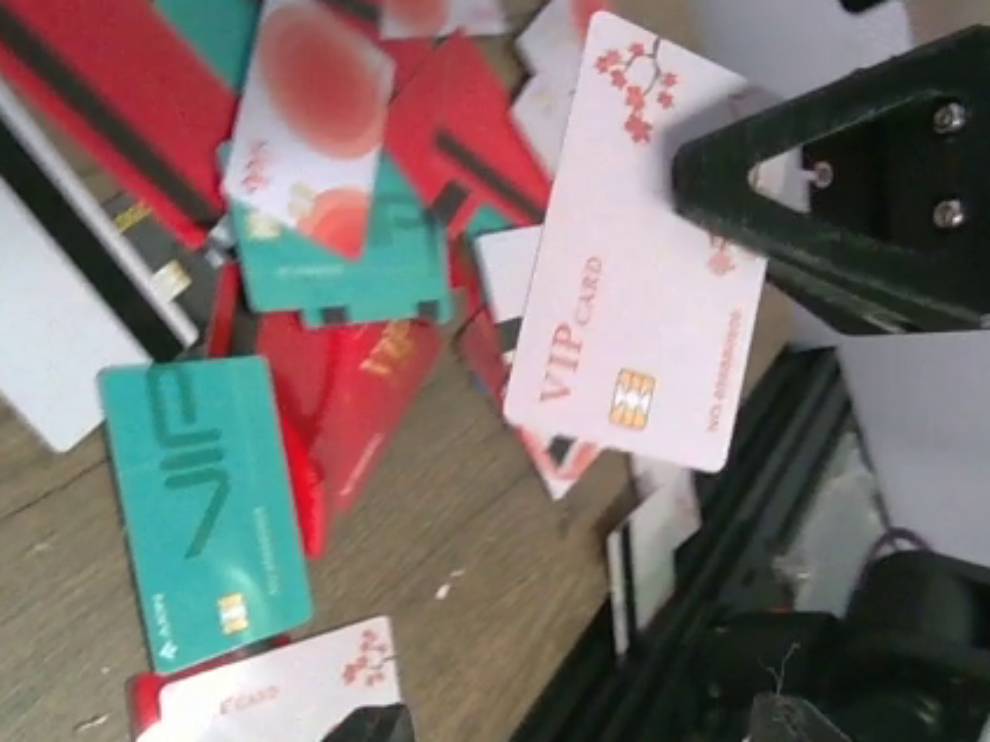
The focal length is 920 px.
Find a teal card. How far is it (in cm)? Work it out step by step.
Pixel: (190, 424)
Opposite edges: (180, 361), (233, 649)
Size in the image = √((233 - 180)² + (649 - 361)²) = 293 px
True size ≈ 8.6 cm
Distance = focal length · true size / size in the image = 920 · 8.6 / 293 = 27.0 cm
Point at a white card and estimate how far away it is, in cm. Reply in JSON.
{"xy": [237, 724], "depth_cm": 26.8}
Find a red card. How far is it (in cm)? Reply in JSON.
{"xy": [50, 10], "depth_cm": 24.9}
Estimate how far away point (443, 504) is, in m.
0.349
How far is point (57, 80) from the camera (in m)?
0.248
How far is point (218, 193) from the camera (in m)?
0.283
